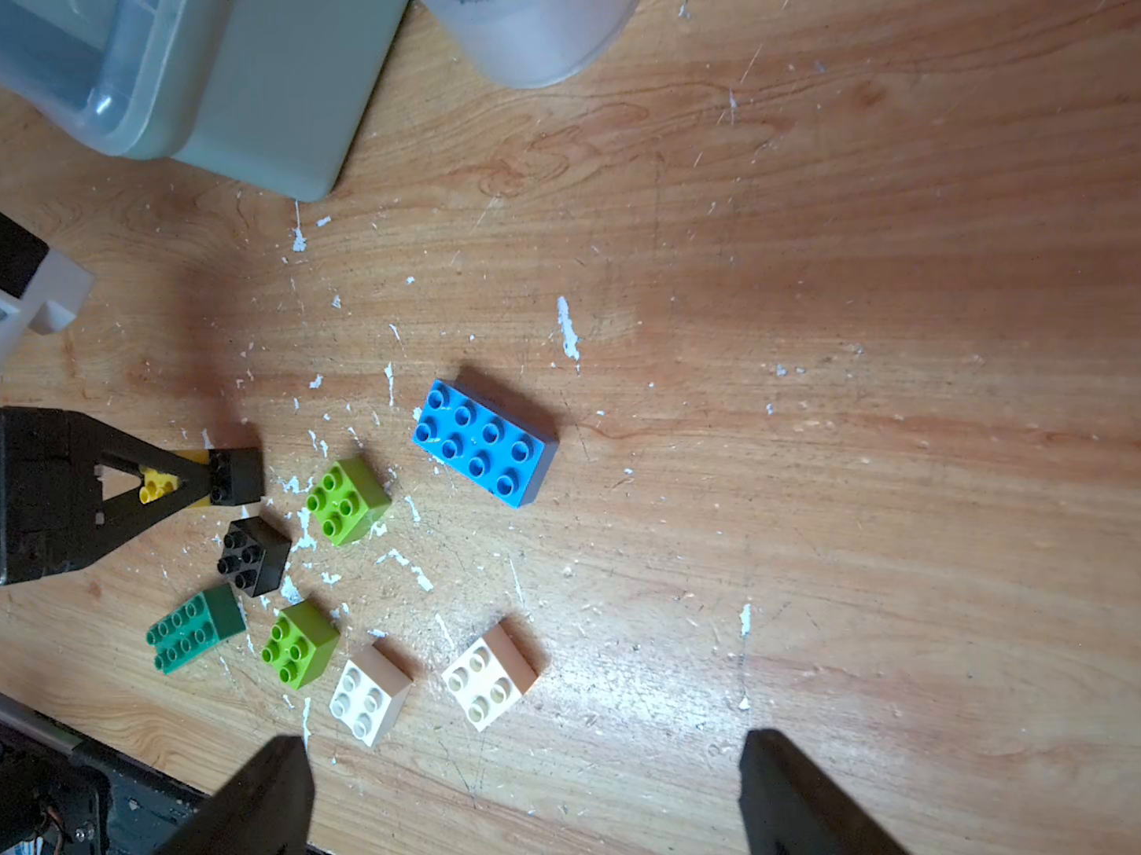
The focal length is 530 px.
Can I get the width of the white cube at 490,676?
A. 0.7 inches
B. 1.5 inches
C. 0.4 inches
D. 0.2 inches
B

